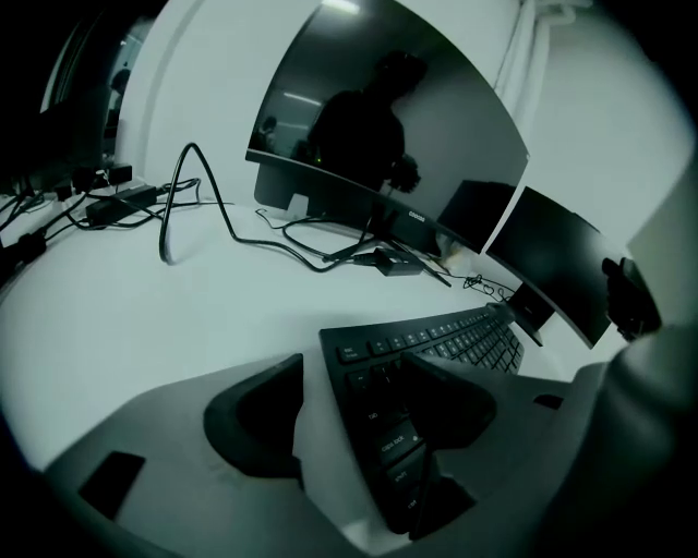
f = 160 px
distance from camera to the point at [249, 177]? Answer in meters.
About 0.280 meters
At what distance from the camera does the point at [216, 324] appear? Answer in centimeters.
About 10.7 centimeters
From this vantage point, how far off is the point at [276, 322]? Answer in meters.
About 0.134 meters
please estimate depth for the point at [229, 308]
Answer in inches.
About 4.8 inches
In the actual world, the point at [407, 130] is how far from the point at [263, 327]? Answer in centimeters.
About 33.3 centimeters
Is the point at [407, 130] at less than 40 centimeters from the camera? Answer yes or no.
Yes
